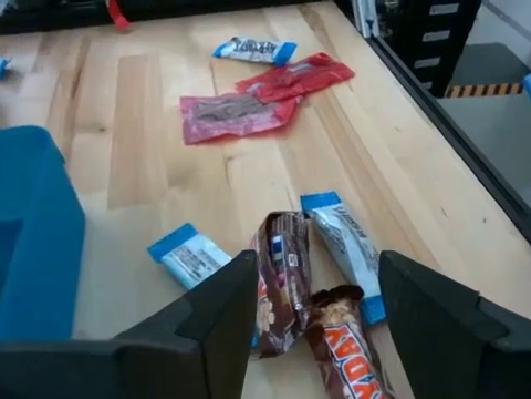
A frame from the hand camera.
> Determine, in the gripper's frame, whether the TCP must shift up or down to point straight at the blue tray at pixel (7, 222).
down
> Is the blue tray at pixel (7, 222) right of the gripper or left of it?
left
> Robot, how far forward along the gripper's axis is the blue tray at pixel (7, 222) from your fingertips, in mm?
127 mm
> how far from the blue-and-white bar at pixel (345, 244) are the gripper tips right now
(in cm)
10.3 cm
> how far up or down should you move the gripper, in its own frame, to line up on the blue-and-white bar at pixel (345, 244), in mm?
down by 39 mm
